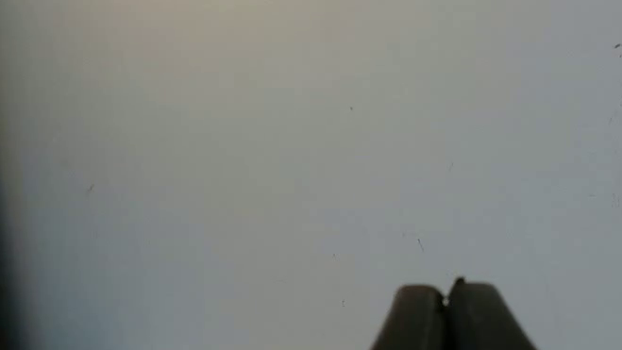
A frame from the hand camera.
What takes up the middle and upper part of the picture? It is a plain, pale surface that looks like a wall, with a few small dark marks on it.
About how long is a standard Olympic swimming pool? An Olympic swimming pool is 50 metres long.
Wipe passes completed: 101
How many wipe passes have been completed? 101 passes
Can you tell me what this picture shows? It shows a pale, mostly blank surface with a few small scuffs and specks, and the dark tips of a gripper at the bottom right.
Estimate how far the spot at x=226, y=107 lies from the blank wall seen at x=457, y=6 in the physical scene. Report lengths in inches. 11.6
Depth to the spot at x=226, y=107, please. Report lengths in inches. 34.8
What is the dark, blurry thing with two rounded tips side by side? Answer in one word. Gripper
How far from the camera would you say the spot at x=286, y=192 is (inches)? 33.9
